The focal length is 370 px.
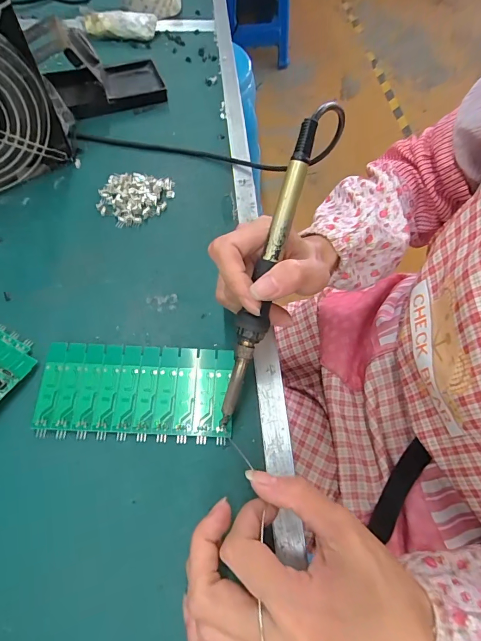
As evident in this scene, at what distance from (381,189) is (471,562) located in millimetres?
297

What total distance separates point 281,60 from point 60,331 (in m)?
2.072

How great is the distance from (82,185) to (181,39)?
301 mm

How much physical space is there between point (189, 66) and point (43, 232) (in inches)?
12.21

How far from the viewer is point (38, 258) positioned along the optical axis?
332mm

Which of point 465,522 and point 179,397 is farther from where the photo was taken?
point 465,522

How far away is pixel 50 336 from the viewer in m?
0.294

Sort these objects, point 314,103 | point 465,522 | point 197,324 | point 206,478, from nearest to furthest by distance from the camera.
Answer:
point 206,478 → point 197,324 → point 465,522 → point 314,103

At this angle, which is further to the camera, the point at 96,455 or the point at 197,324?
the point at 197,324

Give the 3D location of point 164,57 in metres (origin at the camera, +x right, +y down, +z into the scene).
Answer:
(-0.101, -0.350, 0.490)

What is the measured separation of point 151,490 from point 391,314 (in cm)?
30.9

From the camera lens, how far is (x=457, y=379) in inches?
10.40

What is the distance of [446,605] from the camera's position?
0.189 meters

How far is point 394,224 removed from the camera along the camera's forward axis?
34.3cm

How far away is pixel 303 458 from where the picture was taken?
0.396 metres

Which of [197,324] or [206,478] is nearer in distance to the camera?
[206,478]

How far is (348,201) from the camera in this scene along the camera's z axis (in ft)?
1.160

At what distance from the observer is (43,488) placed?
10.21 inches

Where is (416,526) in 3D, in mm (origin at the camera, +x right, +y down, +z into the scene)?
(172, 201, 361)

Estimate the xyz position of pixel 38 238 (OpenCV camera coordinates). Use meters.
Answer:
(-0.187, -0.075, 0.341)

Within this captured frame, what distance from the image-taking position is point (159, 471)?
26.7cm

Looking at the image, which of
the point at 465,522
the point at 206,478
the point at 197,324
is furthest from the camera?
the point at 465,522

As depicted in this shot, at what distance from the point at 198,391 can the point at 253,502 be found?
9.0cm
